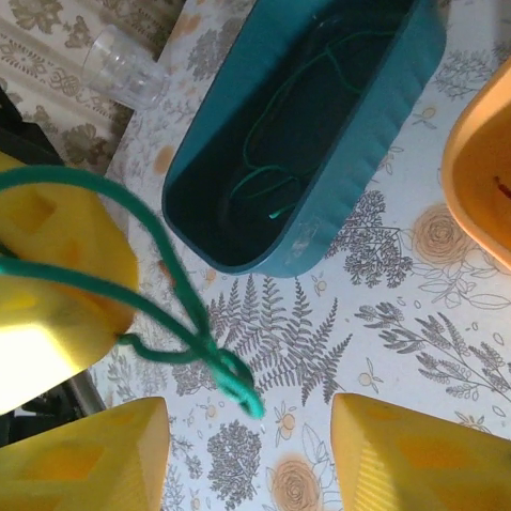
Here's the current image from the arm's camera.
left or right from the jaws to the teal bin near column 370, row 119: right
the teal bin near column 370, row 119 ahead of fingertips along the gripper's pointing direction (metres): 0.195
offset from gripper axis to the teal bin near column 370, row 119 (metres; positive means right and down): 0.077, -0.040
